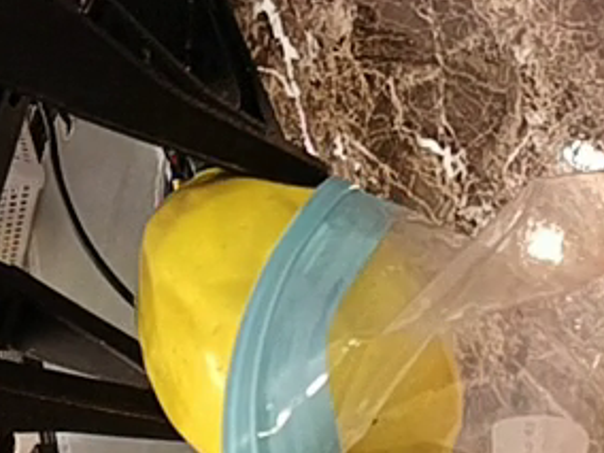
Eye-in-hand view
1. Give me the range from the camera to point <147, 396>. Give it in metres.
around 0.152 m
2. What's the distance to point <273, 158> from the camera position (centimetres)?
around 13.1 cm
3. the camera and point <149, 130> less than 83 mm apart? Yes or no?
no
